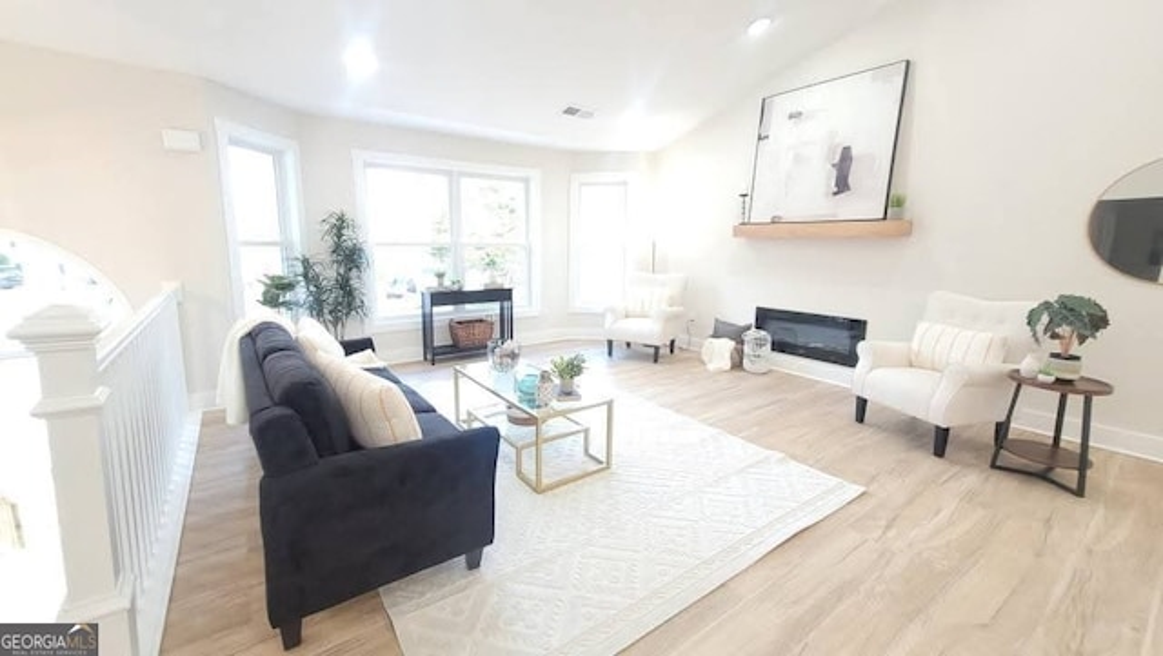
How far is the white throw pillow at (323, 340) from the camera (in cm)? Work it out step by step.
Endpoints: (298, 319), (344, 359)
Physical size ≈ 33.4 cm
Size in pixels = √((344 − 298)² + (359 − 319)²) = 61 px
Focal length ≈ 480 px
Depth = focal length × physical size / size in pixels = 480 × 33.4 / 61 = 262.8 cm
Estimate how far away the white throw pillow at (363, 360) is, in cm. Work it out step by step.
Endpoints: (345, 357), (386, 365)
Physical size ≈ 30.8 cm
Size in pixels = √((386 − 345)² + (365 − 357)²) = 42 px
Depth = focal length × physical size / size in pixels = 480 × 30.8 / 42 = 352.0 cm
